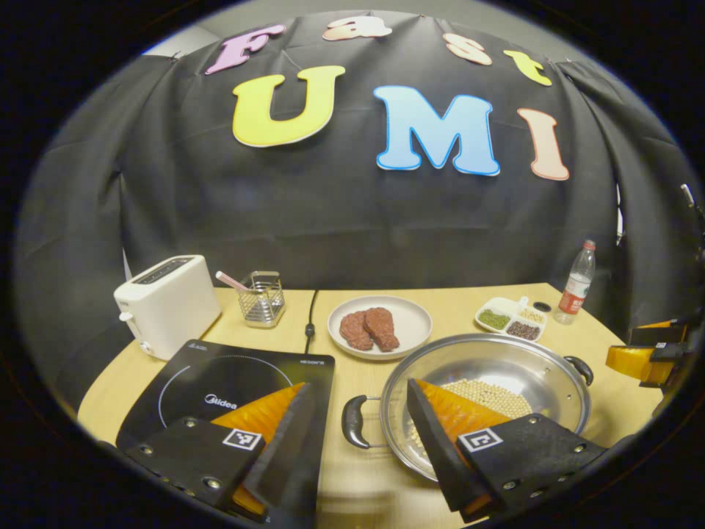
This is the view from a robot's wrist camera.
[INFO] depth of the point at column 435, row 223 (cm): 62.6
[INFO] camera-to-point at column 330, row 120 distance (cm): 52.0
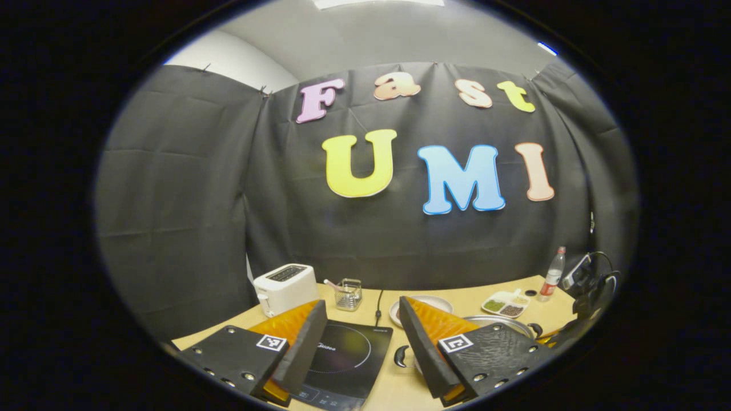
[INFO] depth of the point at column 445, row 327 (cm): 8.7
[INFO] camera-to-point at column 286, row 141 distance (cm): 89.6
